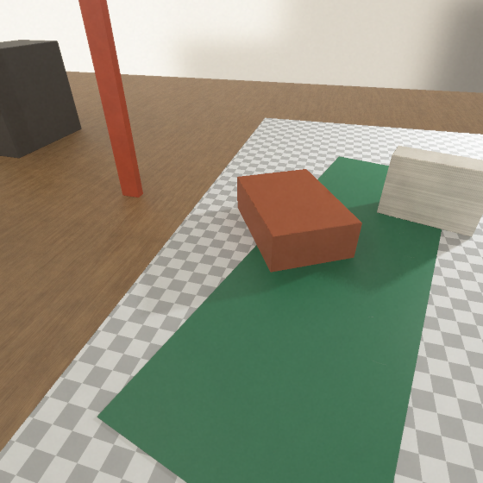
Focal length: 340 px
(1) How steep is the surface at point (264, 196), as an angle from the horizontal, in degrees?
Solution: 0
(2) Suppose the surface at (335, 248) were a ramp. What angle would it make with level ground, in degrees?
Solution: 90
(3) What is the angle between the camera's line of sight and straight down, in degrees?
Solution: 55
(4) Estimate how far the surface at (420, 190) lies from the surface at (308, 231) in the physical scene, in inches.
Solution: 8.4
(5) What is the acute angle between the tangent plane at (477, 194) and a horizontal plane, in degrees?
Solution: 90
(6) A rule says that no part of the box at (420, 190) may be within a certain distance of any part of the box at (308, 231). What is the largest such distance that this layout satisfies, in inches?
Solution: 3.8
